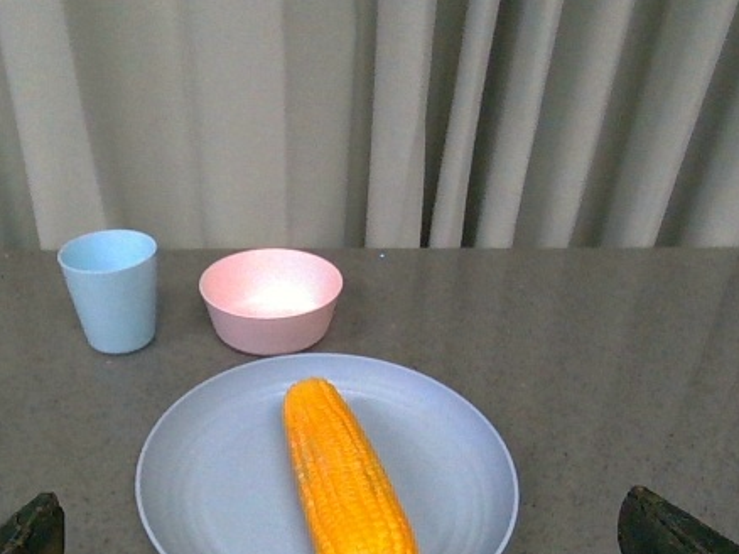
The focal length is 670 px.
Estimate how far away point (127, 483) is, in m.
0.421
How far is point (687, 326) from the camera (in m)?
0.579
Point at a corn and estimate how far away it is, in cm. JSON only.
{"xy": [360, 531], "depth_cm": 33.1}
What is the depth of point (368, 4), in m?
0.601
